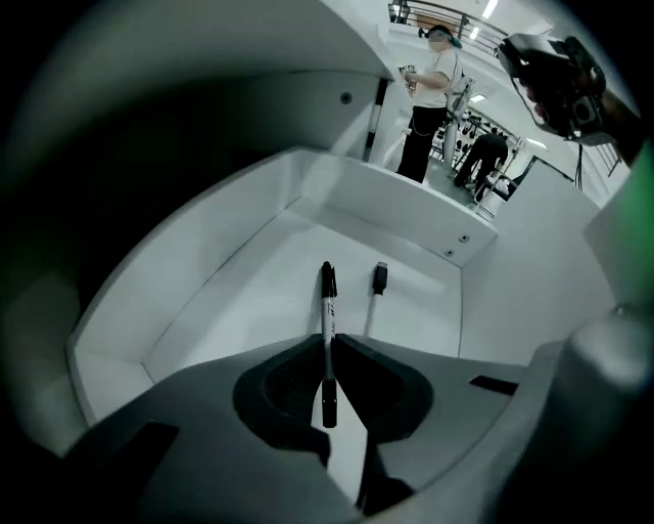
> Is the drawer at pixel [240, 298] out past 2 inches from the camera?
Yes
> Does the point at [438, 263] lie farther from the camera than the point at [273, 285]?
Yes
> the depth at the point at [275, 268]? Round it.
I'd say 6 inches.
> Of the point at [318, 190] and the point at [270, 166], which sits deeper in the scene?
The point at [318, 190], by depth.
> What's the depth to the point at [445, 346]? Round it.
It's 5 inches away.
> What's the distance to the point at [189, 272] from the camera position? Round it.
It's about 5 inches away.
